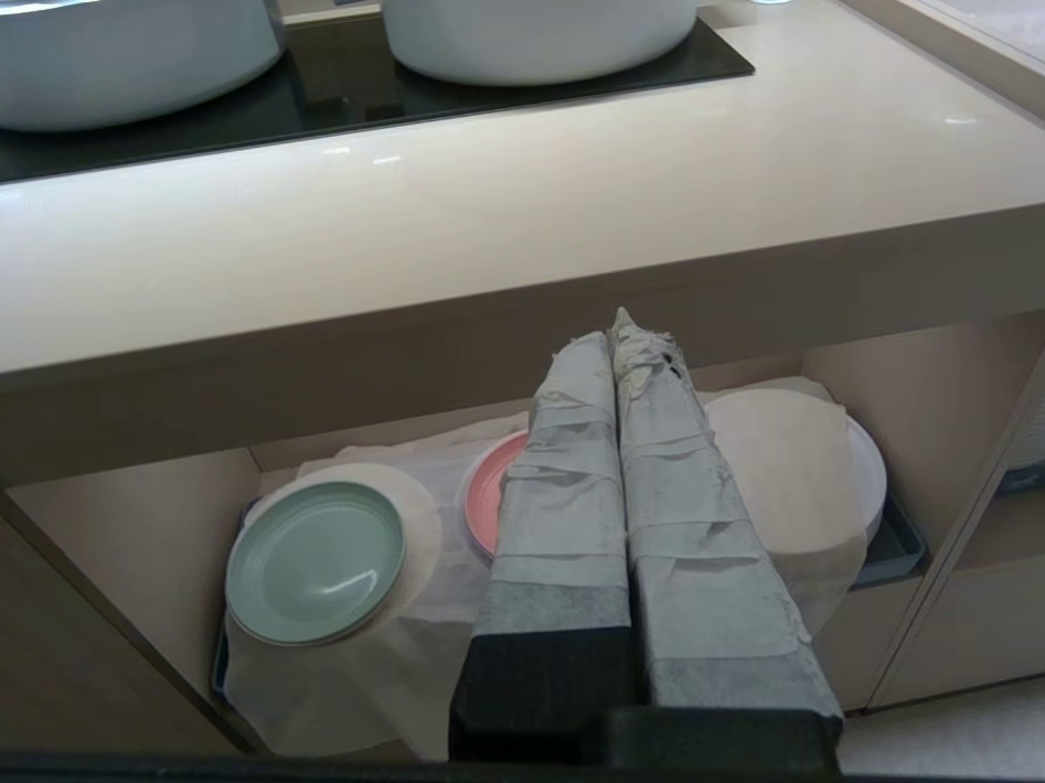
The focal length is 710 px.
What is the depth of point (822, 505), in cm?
78.5
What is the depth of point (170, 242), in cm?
48.8
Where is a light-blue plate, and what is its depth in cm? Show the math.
Pixel: (317, 555)
Endpoints: (228, 563), (402, 563)
Span in pixels = 402 - 228 = 174 px
Actual span: about 19.0 cm
Distance = focal length * actual span / span in pixels = 710 * 19.0 / 174 = 77.5 cm
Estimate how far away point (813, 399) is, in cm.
91.0
